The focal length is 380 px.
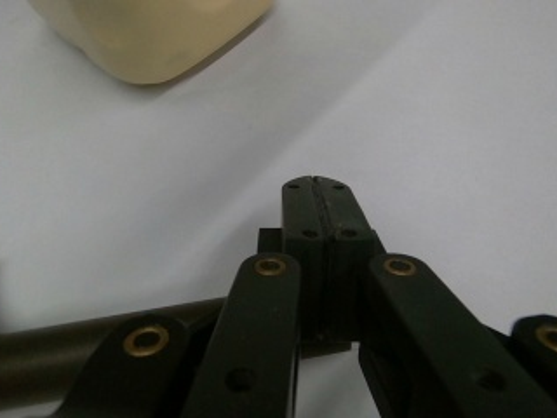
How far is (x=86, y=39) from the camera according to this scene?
12.6 centimetres

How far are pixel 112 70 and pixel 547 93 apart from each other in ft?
0.542

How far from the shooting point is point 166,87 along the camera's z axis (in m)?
0.146

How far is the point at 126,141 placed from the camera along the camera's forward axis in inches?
5.34

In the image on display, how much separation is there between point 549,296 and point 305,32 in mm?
133

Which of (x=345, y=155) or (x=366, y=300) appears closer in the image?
(x=366, y=300)

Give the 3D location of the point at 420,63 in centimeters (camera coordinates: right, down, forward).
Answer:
(5.8, -5.9, 15.2)

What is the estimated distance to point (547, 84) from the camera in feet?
0.486

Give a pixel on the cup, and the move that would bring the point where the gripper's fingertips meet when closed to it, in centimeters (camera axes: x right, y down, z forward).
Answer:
(154,35), offset (-5.2, -5.7, 0.8)

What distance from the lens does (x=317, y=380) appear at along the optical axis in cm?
10.3

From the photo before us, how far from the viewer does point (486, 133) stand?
0.138 metres

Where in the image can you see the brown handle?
(82,349)

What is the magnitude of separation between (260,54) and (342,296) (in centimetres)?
11.1

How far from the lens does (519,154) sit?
134 mm

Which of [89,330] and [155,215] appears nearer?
[89,330]

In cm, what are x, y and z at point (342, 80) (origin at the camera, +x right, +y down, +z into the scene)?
(2.5, -5.0, 14.8)

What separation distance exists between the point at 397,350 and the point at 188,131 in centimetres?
10.6

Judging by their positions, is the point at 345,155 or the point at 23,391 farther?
the point at 345,155

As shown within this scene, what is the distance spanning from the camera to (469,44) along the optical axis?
15.7 cm
